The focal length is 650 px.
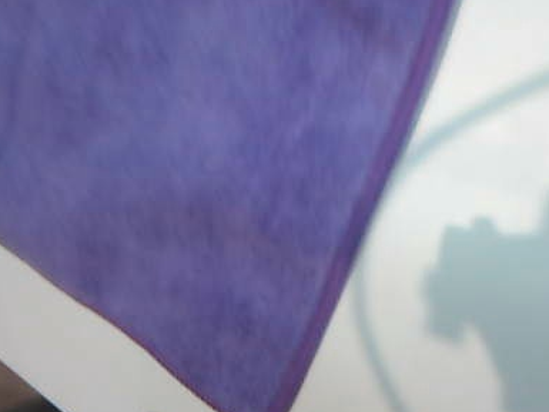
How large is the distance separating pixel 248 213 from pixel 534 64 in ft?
0.30

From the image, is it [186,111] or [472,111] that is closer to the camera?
[472,111]

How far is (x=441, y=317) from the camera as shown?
17.6cm

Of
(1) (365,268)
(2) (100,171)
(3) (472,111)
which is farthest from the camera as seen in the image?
(2) (100,171)

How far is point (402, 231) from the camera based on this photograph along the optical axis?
0.585ft

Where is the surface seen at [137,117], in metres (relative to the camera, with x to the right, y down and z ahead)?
(-0.046, -0.030, 0.218)

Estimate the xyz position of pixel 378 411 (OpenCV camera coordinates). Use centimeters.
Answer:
(3.1, 6.0, 19.3)

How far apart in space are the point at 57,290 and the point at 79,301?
0.02m

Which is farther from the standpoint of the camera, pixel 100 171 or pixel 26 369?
pixel 26 369

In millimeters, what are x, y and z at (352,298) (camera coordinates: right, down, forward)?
(23, 27, 191)

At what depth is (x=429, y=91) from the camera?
167 millimetres

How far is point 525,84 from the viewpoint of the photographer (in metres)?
0.15

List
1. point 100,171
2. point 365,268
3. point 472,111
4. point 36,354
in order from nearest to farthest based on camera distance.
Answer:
point 472,111, point 365,268, point 100,171, point 36,354

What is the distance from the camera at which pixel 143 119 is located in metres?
0.22

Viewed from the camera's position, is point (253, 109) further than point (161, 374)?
No

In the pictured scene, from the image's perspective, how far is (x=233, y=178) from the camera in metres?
0.20

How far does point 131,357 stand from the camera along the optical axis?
0.25m

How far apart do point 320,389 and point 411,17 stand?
0.12m

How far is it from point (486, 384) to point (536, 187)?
0.06 metres

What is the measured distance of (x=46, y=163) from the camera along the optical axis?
25.0 centimetres

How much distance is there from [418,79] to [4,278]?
0.673 ft

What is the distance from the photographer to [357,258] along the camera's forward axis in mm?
188

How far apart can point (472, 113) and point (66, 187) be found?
152mm
